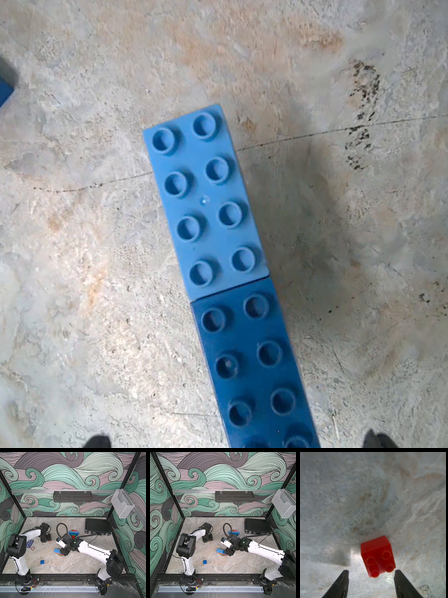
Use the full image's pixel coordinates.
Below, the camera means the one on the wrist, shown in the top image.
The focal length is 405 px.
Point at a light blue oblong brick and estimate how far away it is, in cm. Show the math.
Position in the image: (207, 196)
Edges: (180, 117), (229, 288)
Span in the image = √((229 − 180)² + (288 − 117)²) = 178 px
True span ≈ 6.2 cm
Depth = focal length × true span / span in the image = 405 × 6.2 / 178 = 14.1 cm
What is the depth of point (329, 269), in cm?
22.2
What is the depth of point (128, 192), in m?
0.233
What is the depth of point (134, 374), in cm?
22.8
